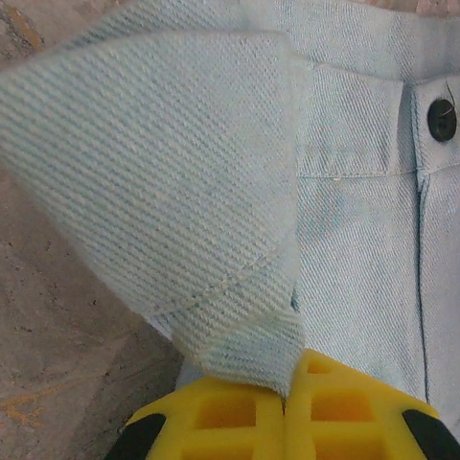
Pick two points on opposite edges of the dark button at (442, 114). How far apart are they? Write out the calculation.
Actual size: about 1.9 cm
Endpoints: (442, 99), (442, 142)
Apparent size = 142 - 99 = 43 px
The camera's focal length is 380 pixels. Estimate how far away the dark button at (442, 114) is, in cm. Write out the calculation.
Distance from the camera = focal length * actual size / apparent size = 380 * 1.9 / 43 = 16.8 cm
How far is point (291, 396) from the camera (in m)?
0.07
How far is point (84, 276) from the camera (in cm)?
11.8
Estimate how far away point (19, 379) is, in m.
0.11
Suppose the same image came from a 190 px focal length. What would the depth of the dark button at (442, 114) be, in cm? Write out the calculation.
Distance from the camera = focal length * actual size / apparent size = 190 * 1.9 / 43 = 8.4 cm
